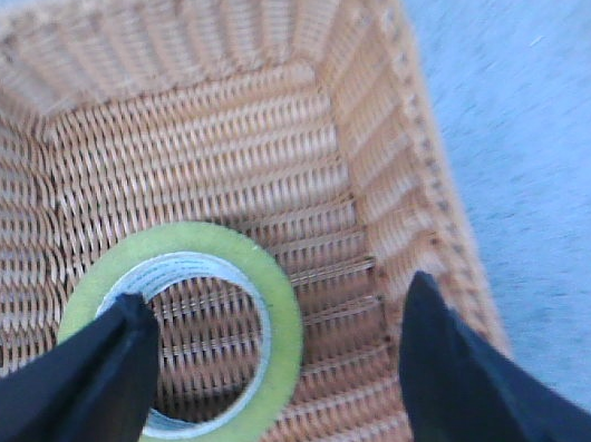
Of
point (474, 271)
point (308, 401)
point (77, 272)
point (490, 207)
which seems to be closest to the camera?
point (474, 271)

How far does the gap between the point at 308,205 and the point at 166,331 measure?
0.347 ft

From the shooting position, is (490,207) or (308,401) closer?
(308,401)

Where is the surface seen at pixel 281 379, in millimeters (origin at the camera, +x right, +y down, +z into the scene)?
(-6, 70, 244)

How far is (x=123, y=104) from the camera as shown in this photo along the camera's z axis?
339 mm

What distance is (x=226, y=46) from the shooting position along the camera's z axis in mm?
322

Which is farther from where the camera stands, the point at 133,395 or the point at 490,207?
the point at 490,207

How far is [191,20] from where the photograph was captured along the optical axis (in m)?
0.301

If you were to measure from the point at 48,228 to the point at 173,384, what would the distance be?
0.113 m

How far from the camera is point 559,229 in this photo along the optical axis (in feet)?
1.073

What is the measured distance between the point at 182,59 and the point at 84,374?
27.2 cm

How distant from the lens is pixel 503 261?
322 mm

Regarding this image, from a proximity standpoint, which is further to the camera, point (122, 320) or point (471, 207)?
point (471, 207)

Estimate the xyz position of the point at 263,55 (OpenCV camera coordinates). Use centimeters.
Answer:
(-2.0, -10.2, 33.5)

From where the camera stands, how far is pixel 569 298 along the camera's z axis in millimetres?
316

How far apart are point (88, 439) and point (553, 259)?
302 mm

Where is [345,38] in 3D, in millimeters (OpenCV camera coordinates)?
(28, -103, 307)

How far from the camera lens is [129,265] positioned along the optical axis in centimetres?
25.8

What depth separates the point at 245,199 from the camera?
0.319 meters

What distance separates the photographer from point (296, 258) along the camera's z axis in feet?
1.015

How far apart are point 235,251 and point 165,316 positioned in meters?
0.070

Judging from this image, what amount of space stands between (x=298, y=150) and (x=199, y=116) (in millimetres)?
65

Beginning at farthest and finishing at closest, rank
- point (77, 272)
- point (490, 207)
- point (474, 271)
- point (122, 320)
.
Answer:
1. point (490, 207)
2. point (77, 272)
3. point (474, 271)
4. point (122, 320)
